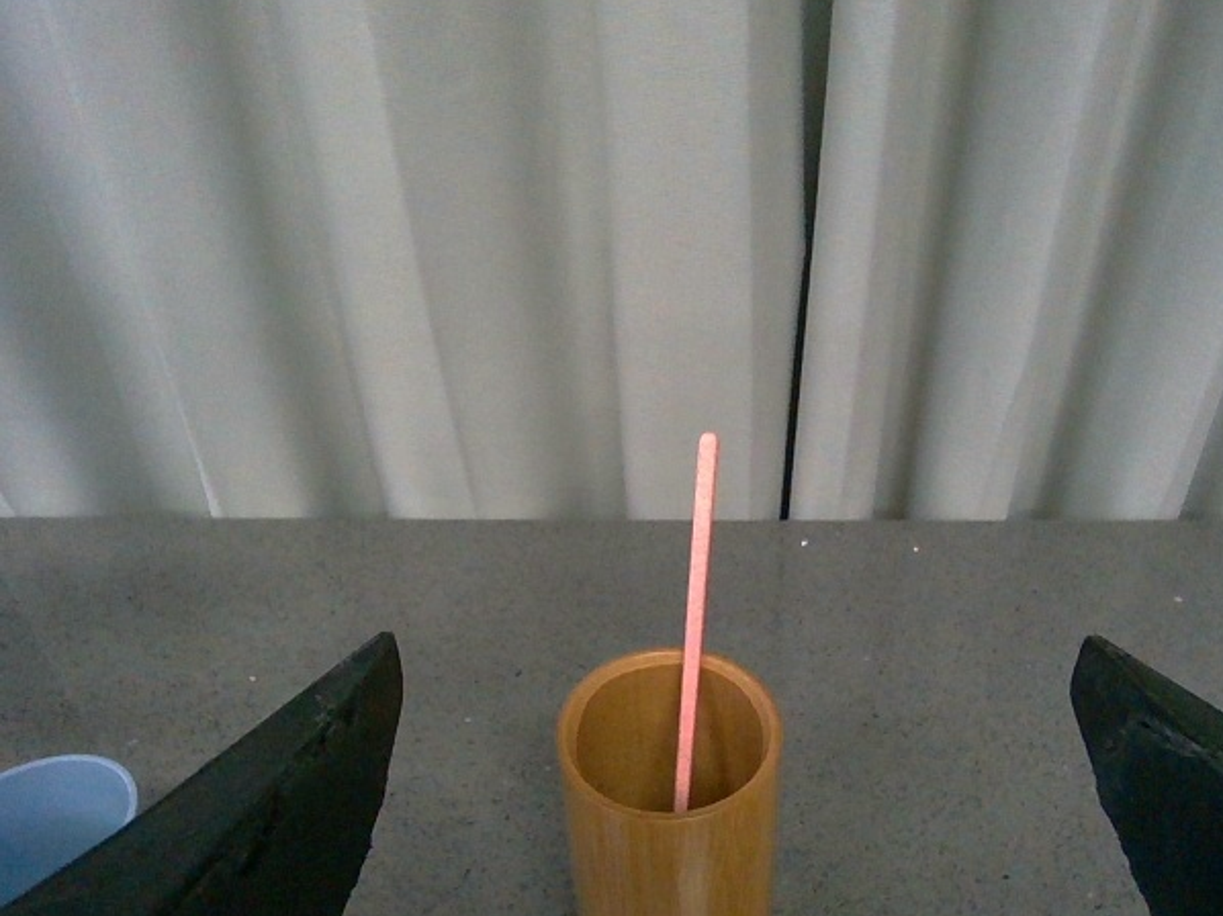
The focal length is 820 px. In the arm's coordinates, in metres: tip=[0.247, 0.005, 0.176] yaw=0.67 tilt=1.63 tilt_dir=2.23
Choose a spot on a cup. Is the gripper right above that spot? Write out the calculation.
Cup: at (680, 884)
Spot straight below the gripper: below the picture
Error right in the picture ~ -0.005 m
Error up in the picture ~ 0.101 m
Picture right, in the arm's axes = (cos(yaw), sin(yaw)) = (cos(0.67), sin(0.67)) = (0.784, 0.621)
Picture up, in the arm's axes = (-sin(yaw), cos(yaw)) = (-0.621, 0.784)
Move = error right * picture right + error up * picture up = -0.005 * (0.784, 0.621) + 0.101 * (-0.621, 0.784) = (-0.067, 0.076) m
New position = tip + move = (0.247, 0.005) + (-0.067, 0.076) = (0.180, 0.081) m
Length of the move = sqrt((-0.067)**2 + 0.076**2) = 0.101 m
Lined up (within 0.02 m)? 0.101 >= 0.02, so no
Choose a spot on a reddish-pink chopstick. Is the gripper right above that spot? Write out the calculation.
Reddish-pink chopstick: at (706, 463)
Spot straight below the gripper: below the picture
Error right in the picture ~ 0.010 m
Error up in the picture ~ 0.198 m
Picture right, in the arm's axes = (cos(yaw), sin(yaw)) = (cos(0.67), sin(0.67)) = (0.784, 0.621)
Picture up, in the arm's axes = (-sin(yaw), cos(yaw)) = (-0.621, 0.784)
Move = error right * picture right + error up * picture up = 0.010 * (0.784, 0.621) + 0.198 * (-0.621, 0.784) = (-0.115, 0.161) m
New position = tip + move = (0.247, 0.005) + (-0.115, 0.161) = (0.132, 0.166) m
Length of the move = sqrt((-0.115)**2 + 0.161**2) = 0.198 m
Lined up (within 0.02 m)? 0.198 >= 0.02, so no
